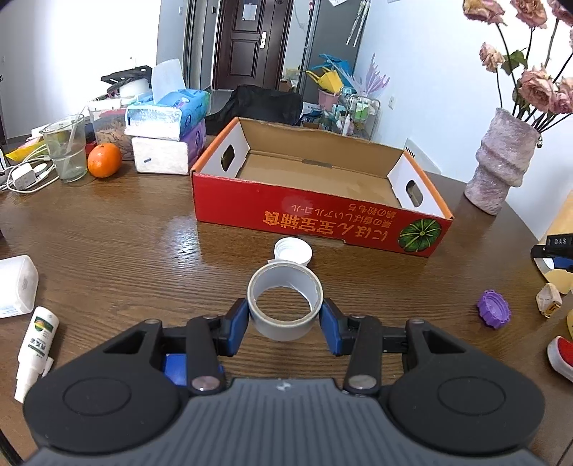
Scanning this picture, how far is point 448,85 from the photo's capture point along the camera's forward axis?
37.76 inches

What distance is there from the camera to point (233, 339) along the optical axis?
0.099m

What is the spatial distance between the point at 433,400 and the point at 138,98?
1.639 feet

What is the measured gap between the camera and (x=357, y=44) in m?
2.219

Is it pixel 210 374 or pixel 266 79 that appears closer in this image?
pixel 210 374

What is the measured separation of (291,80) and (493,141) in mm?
3951

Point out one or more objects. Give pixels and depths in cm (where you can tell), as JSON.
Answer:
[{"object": "glass", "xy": [66, 148]}, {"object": "open red cardboard box", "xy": [322, 214], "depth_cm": 30.4}, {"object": "white jar lid", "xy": [293, 251], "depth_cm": 29.1}, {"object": "white container", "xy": [14, 286]}, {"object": "purple cap", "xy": [494, 309], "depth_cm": 25.9}, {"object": "small white spray bottle", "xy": [36, 344]}]

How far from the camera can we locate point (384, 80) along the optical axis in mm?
1679

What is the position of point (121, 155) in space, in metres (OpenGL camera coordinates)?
(-0.282, 0.144, -0.383)

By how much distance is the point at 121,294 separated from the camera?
0.230 metres

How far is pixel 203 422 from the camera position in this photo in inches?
1.75

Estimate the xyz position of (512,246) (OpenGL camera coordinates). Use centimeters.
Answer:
(48.1, -1.5, -41.7)

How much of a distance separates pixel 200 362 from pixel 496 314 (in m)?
0.349

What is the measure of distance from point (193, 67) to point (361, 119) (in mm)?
2745

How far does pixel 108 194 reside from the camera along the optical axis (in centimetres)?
34.6

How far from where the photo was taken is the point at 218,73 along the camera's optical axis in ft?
12.586

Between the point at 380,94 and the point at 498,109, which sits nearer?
the point at 498,109

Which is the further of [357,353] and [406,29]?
[406,29]
